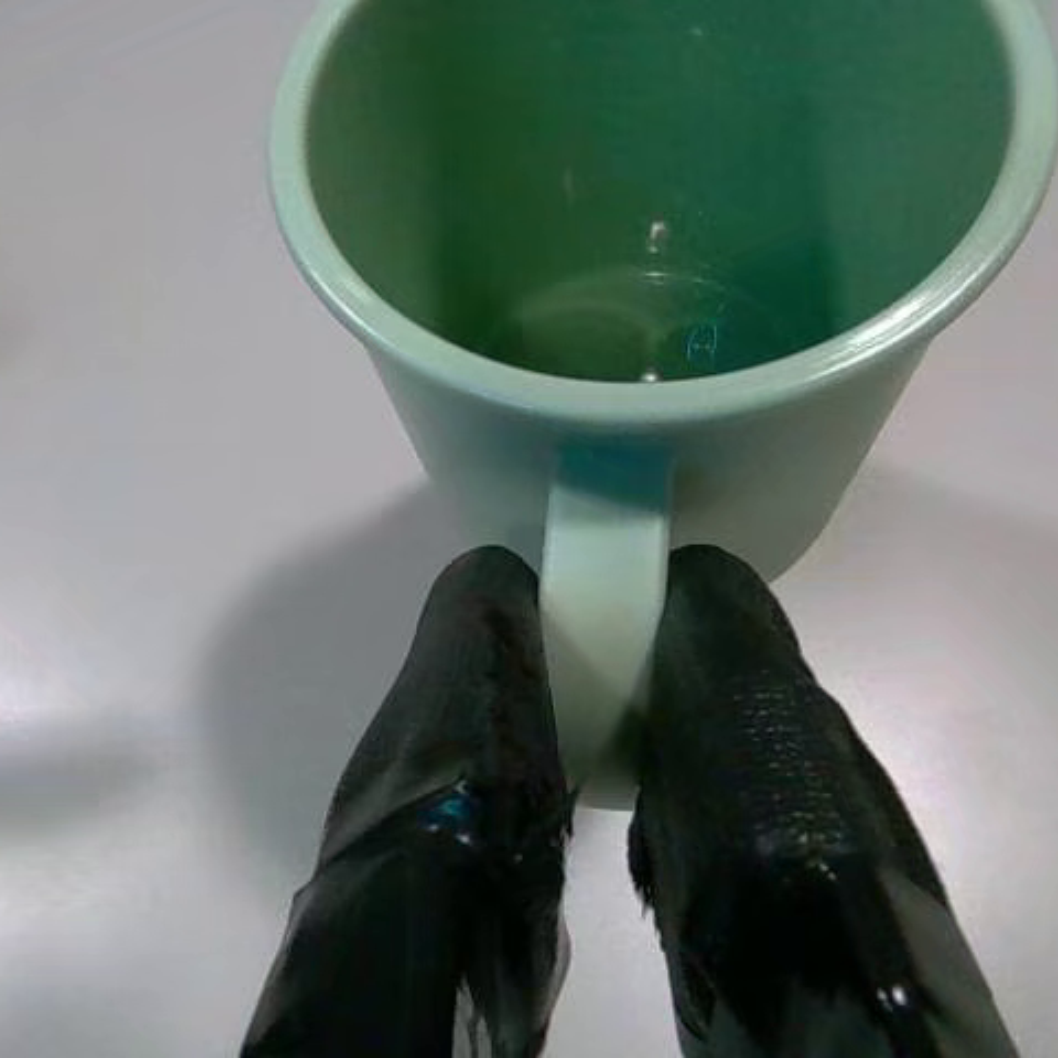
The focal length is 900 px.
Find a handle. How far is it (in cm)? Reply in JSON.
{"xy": [607, 508], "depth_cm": 8.5}
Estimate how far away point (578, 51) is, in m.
0.131
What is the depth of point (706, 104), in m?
0.138
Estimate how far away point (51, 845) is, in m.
0.184
